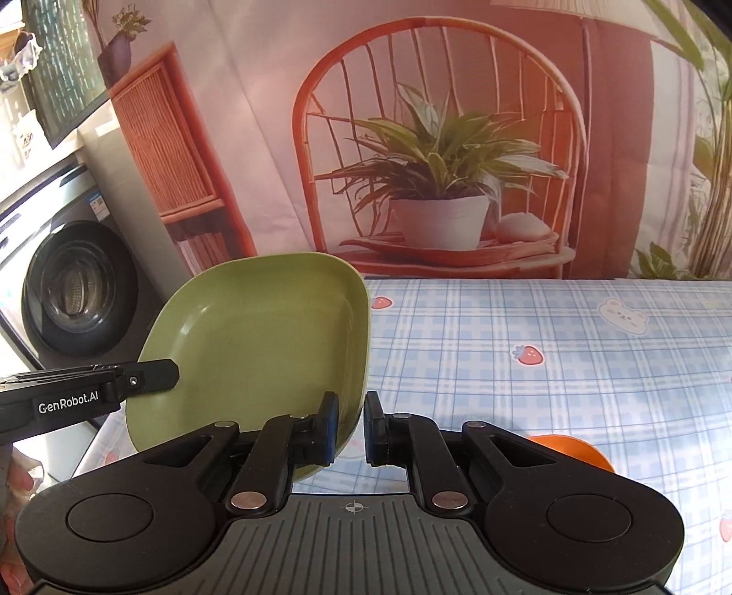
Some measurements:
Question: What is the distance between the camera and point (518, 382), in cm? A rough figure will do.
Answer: about 28 centimetres

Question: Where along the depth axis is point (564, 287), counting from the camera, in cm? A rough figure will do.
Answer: about 36 centimetres

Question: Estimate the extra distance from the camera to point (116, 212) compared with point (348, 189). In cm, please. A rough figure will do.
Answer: about 60 centimetres

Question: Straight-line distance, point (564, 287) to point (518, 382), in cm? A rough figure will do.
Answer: about 17 centimetres

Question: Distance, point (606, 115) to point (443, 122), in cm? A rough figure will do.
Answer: about 23 centimetres

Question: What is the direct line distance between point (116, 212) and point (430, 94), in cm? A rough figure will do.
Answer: about 127 centimetres

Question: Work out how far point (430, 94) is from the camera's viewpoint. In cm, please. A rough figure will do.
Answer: about 35 centimetres

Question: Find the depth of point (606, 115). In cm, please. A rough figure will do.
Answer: about 29 centimetres

